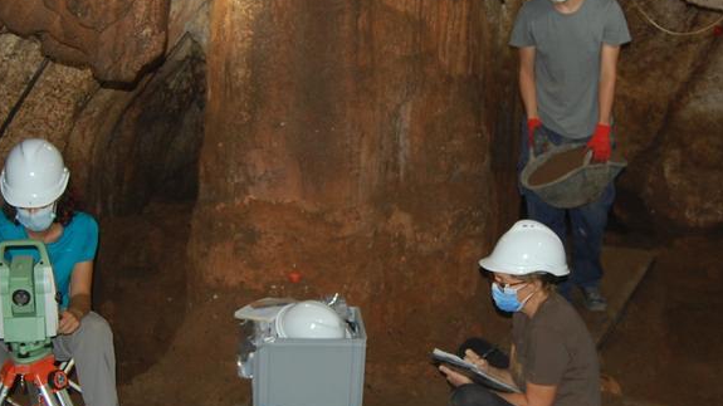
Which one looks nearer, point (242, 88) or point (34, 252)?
point (34, 252)

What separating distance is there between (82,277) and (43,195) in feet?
1.65

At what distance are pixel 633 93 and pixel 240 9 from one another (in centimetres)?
400

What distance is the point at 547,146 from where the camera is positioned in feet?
20.9

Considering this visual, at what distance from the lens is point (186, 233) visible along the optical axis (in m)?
9.18

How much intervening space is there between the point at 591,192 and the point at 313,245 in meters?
1.63

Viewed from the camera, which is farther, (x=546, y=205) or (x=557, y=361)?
(x=546, y=205)

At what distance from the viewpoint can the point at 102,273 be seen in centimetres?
847

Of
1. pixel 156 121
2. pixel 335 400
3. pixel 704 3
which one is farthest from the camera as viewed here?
pixel 156 121

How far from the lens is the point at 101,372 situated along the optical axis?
542 centimetres

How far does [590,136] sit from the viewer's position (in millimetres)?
6362

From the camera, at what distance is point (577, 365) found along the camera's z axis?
16.0 feet

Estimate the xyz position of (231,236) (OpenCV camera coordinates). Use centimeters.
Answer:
(-75, 20, 652)

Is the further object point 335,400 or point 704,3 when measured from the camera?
point 704,3

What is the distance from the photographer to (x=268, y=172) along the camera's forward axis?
21.2 feet

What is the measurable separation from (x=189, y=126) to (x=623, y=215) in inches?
154

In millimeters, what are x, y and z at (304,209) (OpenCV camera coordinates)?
(-322, 38, 6446)

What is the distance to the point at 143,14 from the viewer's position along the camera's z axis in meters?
5.79

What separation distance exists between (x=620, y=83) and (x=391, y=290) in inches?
140

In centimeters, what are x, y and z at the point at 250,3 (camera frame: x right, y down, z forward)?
(-62, -113, 639)

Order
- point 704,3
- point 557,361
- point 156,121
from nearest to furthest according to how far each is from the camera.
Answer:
point 557,361 < point 704,3 < point 156,121

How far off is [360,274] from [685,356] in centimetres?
255

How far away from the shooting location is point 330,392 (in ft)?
18.9
